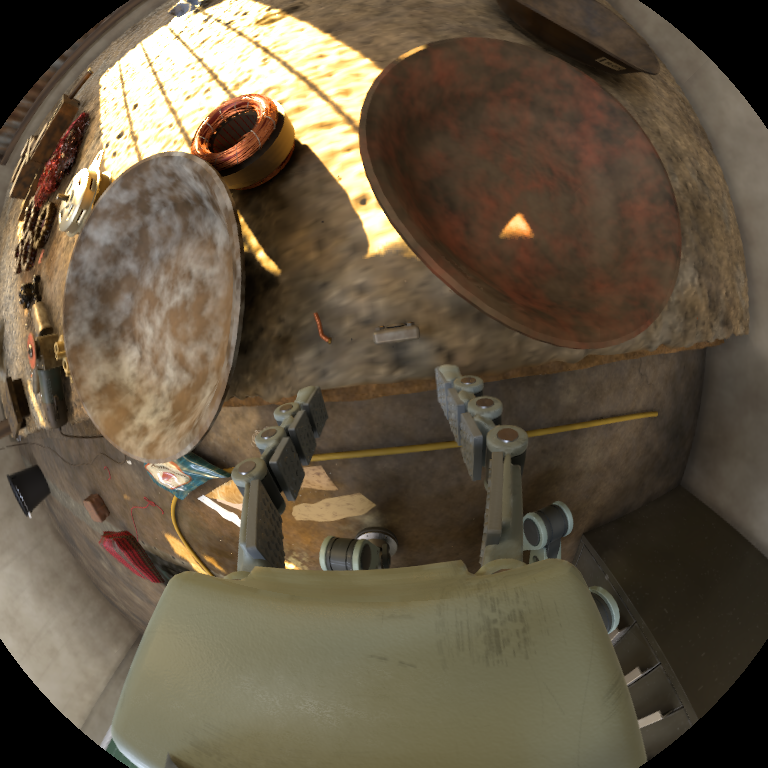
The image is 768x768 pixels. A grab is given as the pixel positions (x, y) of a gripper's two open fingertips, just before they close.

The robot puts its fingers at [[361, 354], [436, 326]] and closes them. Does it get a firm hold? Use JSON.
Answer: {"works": false, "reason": "blocked"}

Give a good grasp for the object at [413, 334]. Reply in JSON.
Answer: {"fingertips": [[393, 313], [398, 350]]}

